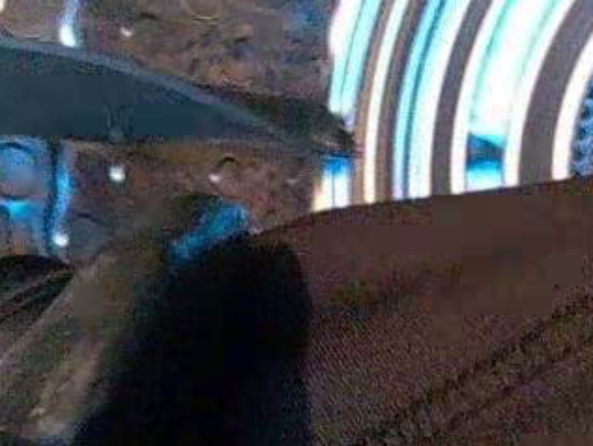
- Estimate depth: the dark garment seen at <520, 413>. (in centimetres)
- 8.0 centimetres
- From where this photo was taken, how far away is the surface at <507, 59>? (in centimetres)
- 46.9 centimetres
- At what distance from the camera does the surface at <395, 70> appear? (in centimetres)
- 47.6 centimetres
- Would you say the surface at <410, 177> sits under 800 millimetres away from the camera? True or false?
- True
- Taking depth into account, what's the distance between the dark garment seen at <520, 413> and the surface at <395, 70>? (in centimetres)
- 41.5 centimetres
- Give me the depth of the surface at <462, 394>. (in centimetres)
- 8.1 centimetres
